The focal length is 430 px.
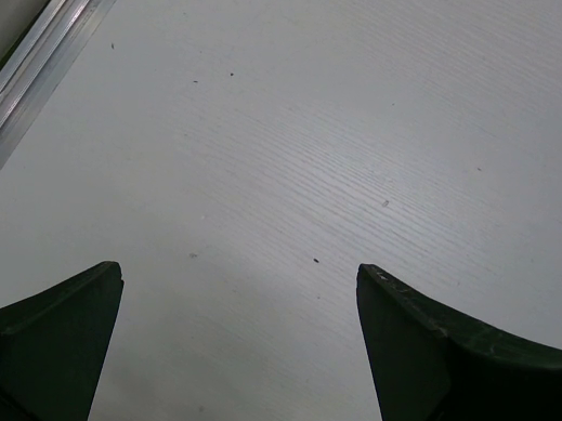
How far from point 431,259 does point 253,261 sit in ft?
0.415

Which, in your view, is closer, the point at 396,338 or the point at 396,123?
the point at 396,338

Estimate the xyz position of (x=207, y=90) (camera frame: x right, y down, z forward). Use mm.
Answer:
(-55, -89, 317)

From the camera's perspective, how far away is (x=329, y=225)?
12.09 inches

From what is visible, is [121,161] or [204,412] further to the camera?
[121,161]

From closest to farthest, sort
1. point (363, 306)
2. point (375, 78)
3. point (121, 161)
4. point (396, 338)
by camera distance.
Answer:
point (396, 338)
point (363, 306)
point (121, 161)
point (375, 78)

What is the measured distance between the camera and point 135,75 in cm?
31.5

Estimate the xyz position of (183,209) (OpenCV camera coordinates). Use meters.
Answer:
(-0.070, -0.001, 0.301)

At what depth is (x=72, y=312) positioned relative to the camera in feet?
0.353

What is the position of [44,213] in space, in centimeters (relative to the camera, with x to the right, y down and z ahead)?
(-17.0, 0.2, 29.3)

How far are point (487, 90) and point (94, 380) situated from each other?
330 millimetres

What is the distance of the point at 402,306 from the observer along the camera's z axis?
104 millimetres

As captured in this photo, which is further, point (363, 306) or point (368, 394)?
point (368, 394)

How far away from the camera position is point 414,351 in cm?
9.6

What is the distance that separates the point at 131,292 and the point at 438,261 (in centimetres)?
21.8

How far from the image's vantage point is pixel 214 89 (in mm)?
317

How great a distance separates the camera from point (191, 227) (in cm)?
29.9

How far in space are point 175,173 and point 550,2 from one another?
31.8 cm

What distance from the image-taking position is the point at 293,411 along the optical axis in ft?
0.934

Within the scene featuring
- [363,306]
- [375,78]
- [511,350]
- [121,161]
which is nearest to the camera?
[511,350]

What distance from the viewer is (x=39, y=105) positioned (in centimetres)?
31.7

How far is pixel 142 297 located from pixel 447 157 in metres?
0.243

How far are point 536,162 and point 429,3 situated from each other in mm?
146
